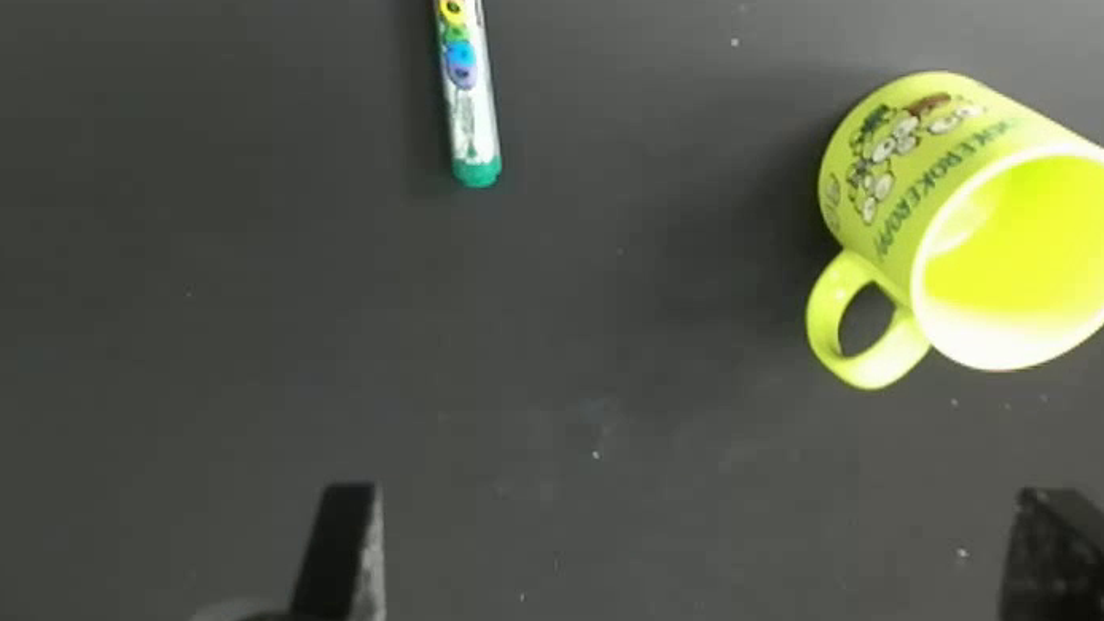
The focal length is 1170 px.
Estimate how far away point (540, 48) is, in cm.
45.2
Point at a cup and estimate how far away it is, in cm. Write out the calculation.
Position in the image: (996, 263)
Edge pixels: (970, 366), (994, 91)
Size in pixels = sqrt((994 - 970)^2 + (366 - 91)^2) = 276 px
Physical size ≈ 10.3 cm
Distance from the camera = focal length * physical size / size in pixels = 1170 * 10.3 / 276 = 43.7 cm
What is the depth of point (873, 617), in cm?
62.7
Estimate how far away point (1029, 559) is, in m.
0.16
